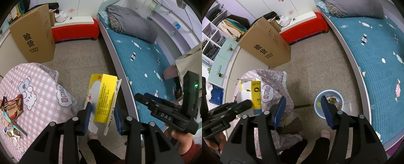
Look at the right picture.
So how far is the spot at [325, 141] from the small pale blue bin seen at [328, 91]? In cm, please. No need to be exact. Approximately 50 cm
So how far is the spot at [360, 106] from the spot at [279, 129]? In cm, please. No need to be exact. Approximately 82 cm
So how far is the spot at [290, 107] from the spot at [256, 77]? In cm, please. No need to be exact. Approximately 24 cm
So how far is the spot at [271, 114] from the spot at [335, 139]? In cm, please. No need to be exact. Approximately 7 cm
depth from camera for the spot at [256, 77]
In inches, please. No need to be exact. Approximately 14 in
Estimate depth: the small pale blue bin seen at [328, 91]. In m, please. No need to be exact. Approximately 0.62 m
